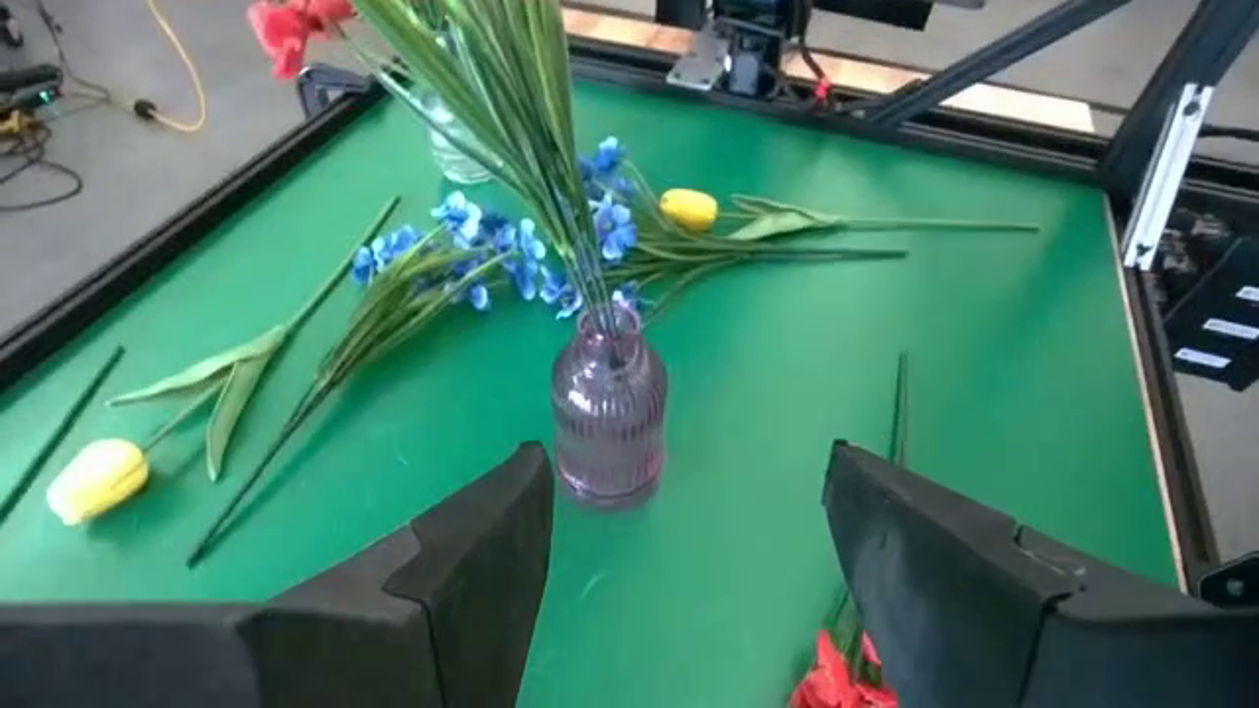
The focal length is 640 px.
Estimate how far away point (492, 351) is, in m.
0.448
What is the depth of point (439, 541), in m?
0.070
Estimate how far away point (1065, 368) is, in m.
0.456
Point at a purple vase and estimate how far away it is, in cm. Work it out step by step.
Pixel: (606, 415)
Edges: (553, 402), (663, 402)
Span in the image = 663 - 553 = 110 px
Real span ≈ 5.6 cm
Distance from the camera = focal length × real span / span in the image = 640 × 5.6 / 110 = 32.6 cm
